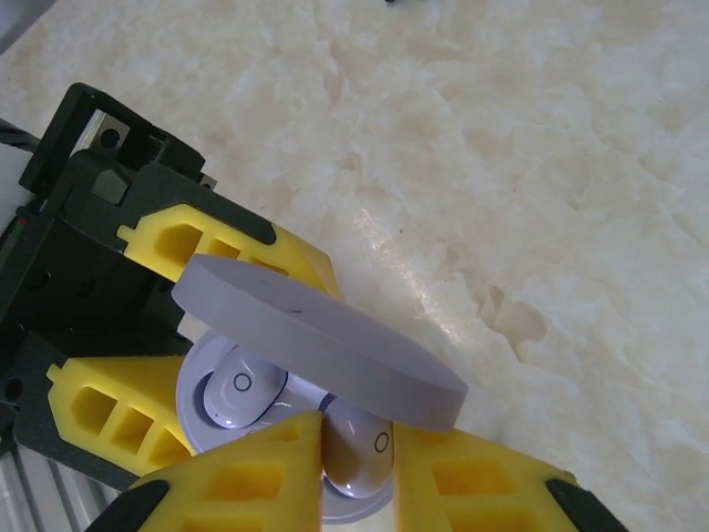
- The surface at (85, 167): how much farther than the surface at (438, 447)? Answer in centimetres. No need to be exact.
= 4
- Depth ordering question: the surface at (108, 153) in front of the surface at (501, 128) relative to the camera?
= Yes.
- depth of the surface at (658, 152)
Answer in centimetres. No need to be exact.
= 25
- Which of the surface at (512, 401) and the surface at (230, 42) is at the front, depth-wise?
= surface at (512, 401)
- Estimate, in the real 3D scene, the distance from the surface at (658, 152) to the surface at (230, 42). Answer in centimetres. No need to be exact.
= 32
